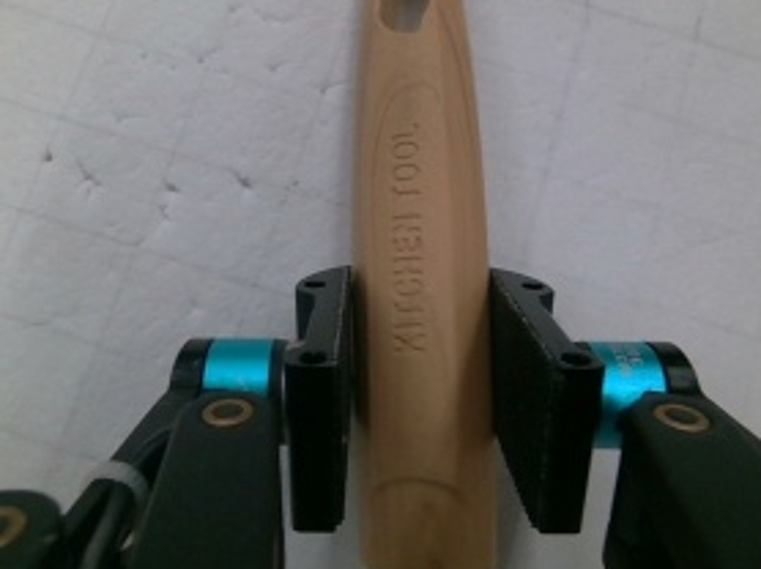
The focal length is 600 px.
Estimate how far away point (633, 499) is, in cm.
6.5
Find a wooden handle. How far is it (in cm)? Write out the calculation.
Pixel: (420, 203)
Opposite edges: (360, 284), (486, 281)
Span in the image = √((486 − 360)² + (284 − 281)²) = 126 px
Real span ≈ 1.8 cm
Depth = focal length × real span / span in the image = 600 × 1.8 / 126 = 8.6 cm
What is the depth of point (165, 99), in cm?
11.8
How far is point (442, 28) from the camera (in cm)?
9.5
